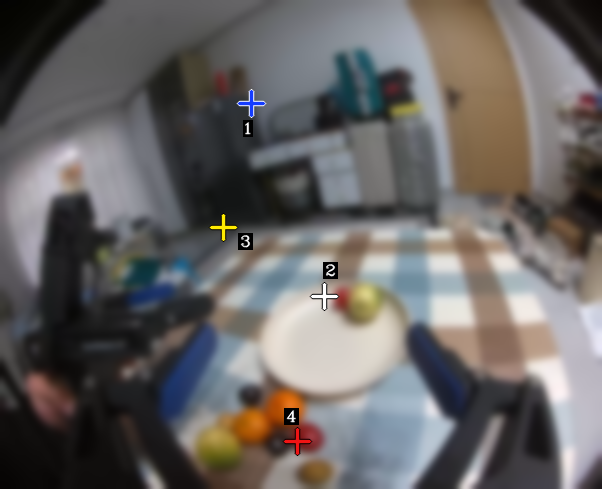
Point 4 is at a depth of 0.16 m.
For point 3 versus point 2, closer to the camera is point 2.
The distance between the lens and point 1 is 2.05 m.
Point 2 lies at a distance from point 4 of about 0.23 m.
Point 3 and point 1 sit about 1.51 m from each other.
